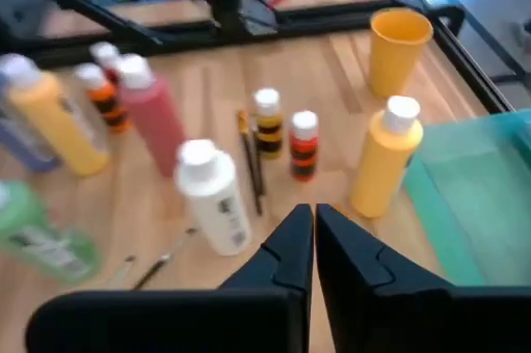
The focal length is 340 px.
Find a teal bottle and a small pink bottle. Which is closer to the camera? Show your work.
Teal bottle: at (4, 212), depth ≈ 25.8 cm
Small pink bottle: at (142, 94), depth ≈ 33.5 cm
Comparison: 25.8 < 33.5
Closer: teal bottle
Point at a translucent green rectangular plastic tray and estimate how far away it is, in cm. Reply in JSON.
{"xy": [503, 182], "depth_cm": 42.5}
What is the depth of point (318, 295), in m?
0.350
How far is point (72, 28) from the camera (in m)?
0.642
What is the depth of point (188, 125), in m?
0.495
